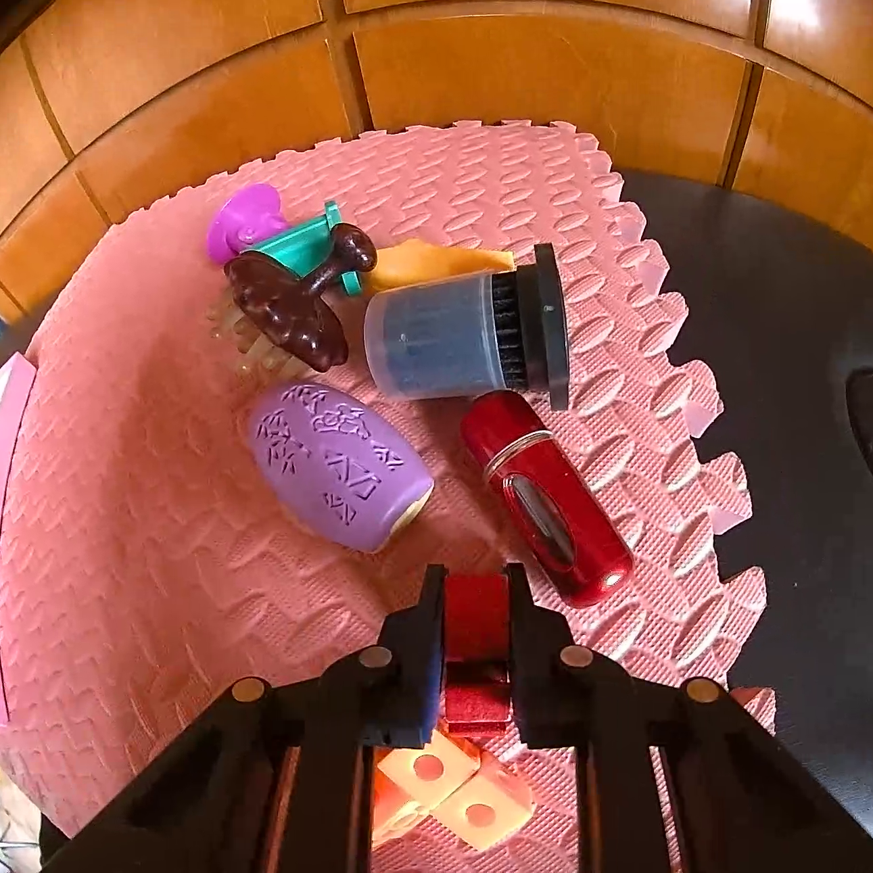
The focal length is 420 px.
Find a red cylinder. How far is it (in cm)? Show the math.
Location: (550, 494)
Endpoints: (512, 518), (579, 473)
Span in the image = √((579 - 512)² + (518 - 473)²) = 81 px
True span ≈ 2.3 cm
Distance = focal length · true span / span in the image = 420 · 2.3 / 81 = 11.9 cm
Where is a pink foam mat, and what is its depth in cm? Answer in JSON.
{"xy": [144, 535], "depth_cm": 14.1}
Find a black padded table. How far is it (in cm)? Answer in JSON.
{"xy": [821, 399], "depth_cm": 16.4}
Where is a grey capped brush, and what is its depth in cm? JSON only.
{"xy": [462, 335], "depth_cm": 12.1}
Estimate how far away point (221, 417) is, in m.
0.164
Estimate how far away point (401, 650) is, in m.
0.083
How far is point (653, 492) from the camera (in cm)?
13.8
